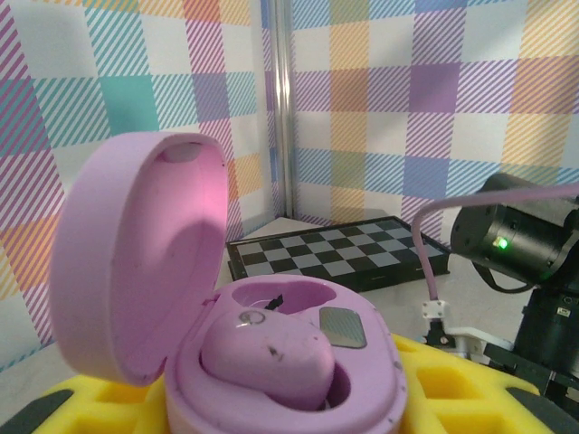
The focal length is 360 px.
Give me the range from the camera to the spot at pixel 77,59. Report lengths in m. 0.481 meters
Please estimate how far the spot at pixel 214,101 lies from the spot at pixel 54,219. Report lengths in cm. 36.2 centimeters
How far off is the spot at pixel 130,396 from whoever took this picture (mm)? 65 millimeters
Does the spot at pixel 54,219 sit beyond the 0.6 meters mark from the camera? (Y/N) N
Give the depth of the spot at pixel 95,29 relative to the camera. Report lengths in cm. 49.4 centimeters
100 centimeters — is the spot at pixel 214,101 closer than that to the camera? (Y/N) Y
